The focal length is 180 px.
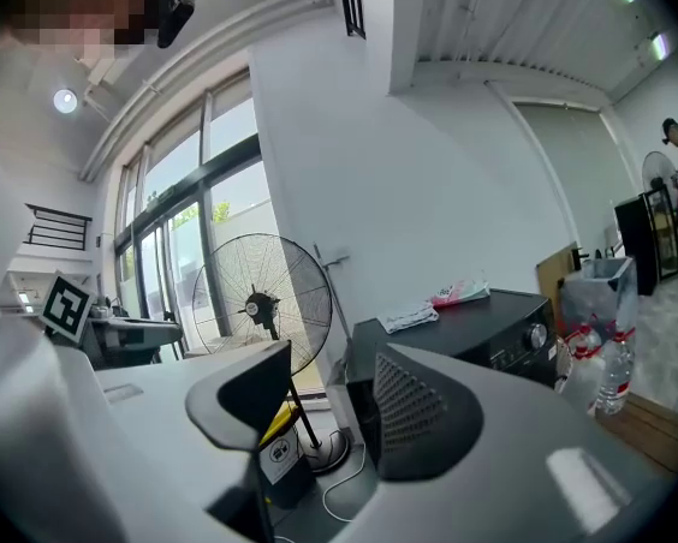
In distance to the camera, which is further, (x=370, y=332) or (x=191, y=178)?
(x=191, y=178)

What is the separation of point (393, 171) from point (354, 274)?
0.735m

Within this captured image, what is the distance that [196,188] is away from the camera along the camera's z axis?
63.45 inches

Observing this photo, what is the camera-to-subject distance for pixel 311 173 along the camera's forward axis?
1154 mm

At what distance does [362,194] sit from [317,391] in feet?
5.333

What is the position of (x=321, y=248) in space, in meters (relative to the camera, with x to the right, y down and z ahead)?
(-0.112, -0.150, 1.155)

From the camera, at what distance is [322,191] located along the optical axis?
1146mm

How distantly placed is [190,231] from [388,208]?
6.905 ft

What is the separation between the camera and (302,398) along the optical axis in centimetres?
147.4

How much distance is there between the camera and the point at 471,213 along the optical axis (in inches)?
39.60

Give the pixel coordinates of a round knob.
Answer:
(537,335)

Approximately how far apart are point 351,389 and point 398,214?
998 millimetres

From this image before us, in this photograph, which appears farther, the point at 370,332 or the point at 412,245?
the point at 412,245

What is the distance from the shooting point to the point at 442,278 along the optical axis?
1.047 meters

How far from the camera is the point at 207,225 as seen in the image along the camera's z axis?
159.9 centimetres

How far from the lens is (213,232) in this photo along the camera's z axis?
1.639m

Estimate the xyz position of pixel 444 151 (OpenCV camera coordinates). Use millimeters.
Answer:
(749, -821, 1015)

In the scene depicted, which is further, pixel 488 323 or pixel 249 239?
pixel 249 239
